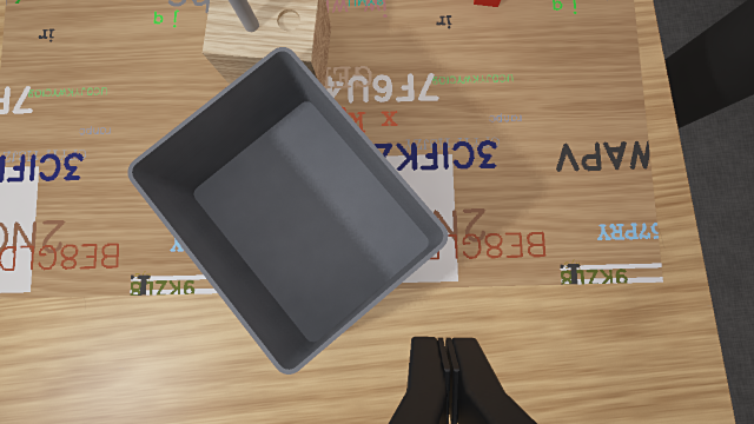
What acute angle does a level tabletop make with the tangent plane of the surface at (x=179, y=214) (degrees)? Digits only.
90

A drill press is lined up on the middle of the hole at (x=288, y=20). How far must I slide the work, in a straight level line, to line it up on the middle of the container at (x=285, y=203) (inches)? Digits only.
5

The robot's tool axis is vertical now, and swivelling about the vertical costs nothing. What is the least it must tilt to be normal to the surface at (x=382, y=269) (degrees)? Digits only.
0

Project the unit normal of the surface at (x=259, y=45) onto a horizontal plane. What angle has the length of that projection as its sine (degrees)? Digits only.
0

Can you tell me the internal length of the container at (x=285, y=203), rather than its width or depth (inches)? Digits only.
6

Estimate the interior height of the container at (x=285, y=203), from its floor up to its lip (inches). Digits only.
3

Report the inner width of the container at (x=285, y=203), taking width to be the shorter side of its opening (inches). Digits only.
5

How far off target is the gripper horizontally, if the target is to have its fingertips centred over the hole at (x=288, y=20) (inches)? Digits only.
9

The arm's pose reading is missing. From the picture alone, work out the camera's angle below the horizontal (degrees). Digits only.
83

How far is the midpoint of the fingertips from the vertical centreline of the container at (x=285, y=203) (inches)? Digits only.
4

